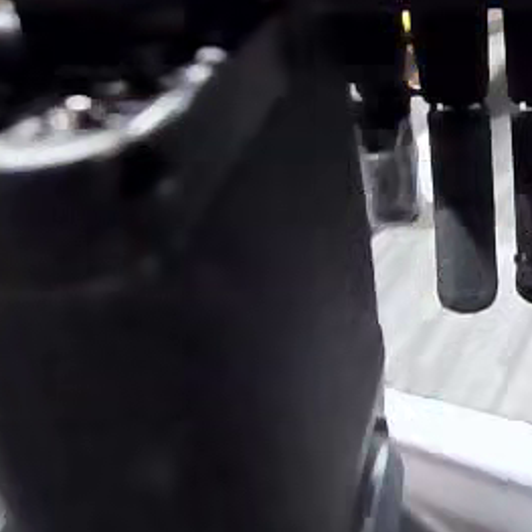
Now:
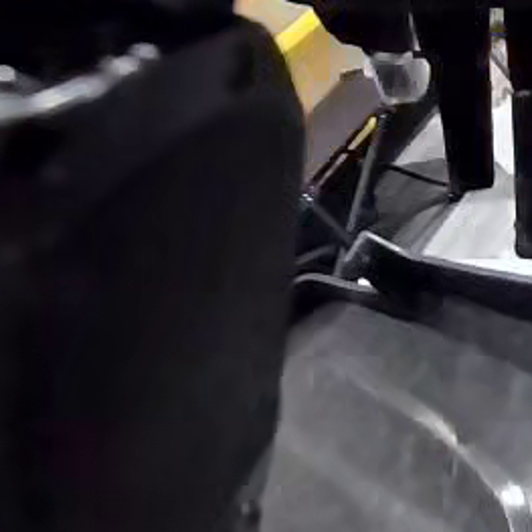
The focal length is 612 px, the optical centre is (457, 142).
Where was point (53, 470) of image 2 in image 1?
on the gripper
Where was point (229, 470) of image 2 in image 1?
on the gripper
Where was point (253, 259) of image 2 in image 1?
on the gripper
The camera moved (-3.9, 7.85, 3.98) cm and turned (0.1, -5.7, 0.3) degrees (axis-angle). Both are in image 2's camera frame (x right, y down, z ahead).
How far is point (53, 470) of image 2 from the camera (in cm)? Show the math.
Match in image 1: it moves with the camera, so can't triangulate
Depth ≈ 4.9 cm
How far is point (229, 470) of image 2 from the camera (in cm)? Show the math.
Match in image 1: it moves with the camera, so can't triangulate
Depth ≈ 6.5 cm
